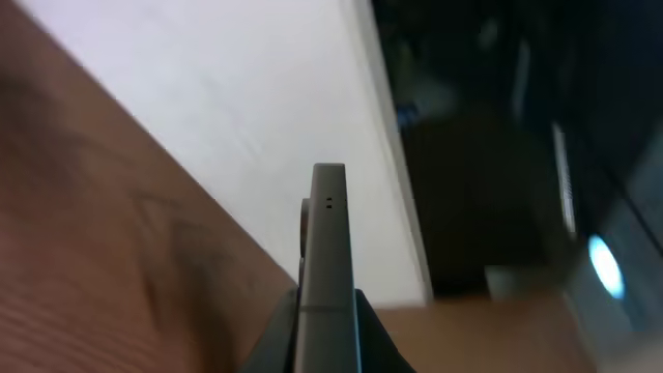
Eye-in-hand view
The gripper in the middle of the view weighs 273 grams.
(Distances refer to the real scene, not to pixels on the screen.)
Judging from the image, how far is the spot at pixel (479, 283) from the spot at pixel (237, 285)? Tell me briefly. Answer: My estimate is 84.7 centimeters.
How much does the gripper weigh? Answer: 273 grams
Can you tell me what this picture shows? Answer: A dark grey gripper points into a tilted, blurry scene with a brown surface on the left, a broad white flat area in the middle and a dark, cluttered background on the right.
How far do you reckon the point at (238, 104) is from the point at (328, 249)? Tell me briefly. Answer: Straight line: 44.5 centimeters.
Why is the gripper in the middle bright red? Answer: The gripper isn't bright red; it is dark grey.
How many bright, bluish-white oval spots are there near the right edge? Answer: There is one.
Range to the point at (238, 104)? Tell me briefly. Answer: That's 49.2 centimeters.
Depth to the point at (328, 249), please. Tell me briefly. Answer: Roughly 9.2 centimeters.
